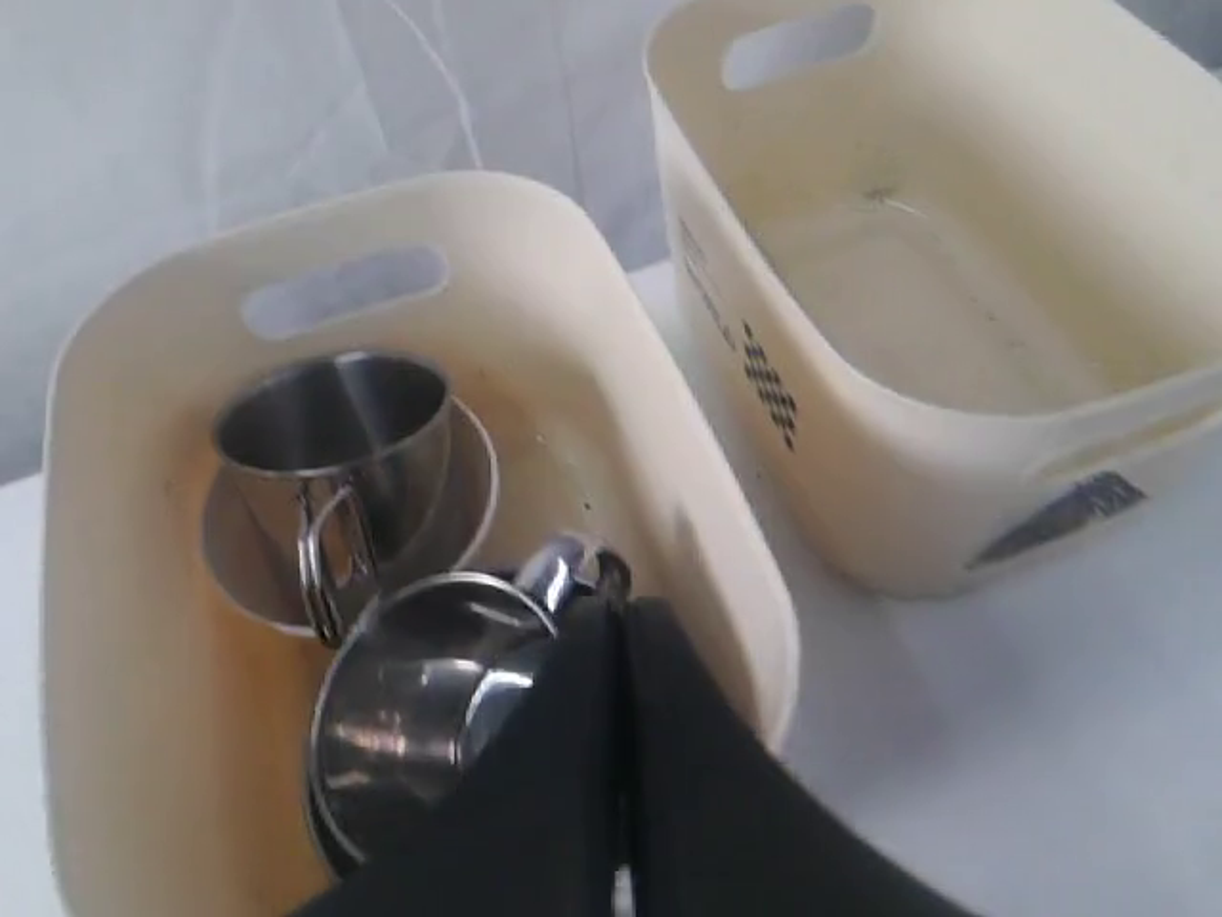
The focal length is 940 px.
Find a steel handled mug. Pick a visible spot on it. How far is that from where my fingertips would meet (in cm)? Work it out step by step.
Where the fingertips would meet: pixel (621, 666), depth ≈ 12.0 cm
Steel handled mug: pixel (333, 447), depth ≈ 34.1 cm
Ahead = object depth - fingertip depth = 34.1 - 12.0 = 22.1 cm
Right of the fingertips ≈ -10.1 cm
Down from the fingertips ≈ -2.0 cm
Total distance = √(ahead² + right² + down²) = √(22.1² + (-10.1)² + (-2.0)²) = 24.4 cm
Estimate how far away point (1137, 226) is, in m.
0.38
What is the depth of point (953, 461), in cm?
27.9
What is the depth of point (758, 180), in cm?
48.7
